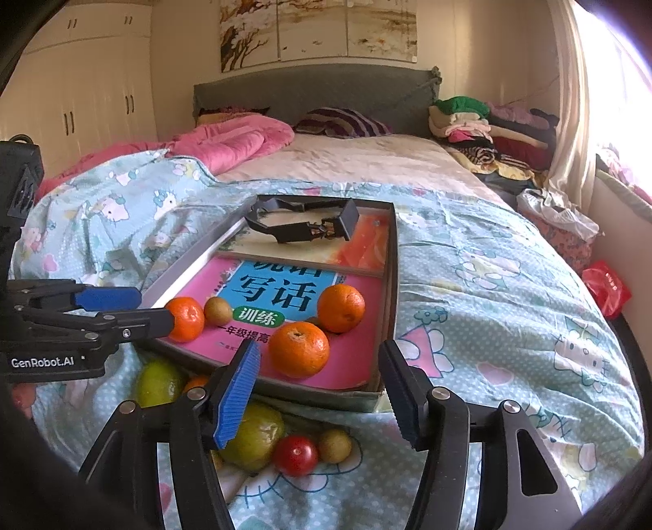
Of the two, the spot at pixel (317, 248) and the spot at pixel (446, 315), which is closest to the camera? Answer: Going with the spot at pixel (446, 315).
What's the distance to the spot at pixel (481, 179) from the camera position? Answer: The spot at pixel (481, 179) sits about 1.21 metres away.
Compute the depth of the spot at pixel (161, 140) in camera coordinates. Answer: The depth is 2.13 metres.
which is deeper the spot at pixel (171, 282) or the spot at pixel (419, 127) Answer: The spot at pixel (419, 127) lies farther out.
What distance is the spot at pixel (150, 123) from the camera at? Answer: Somewhere near 1.95 metres.
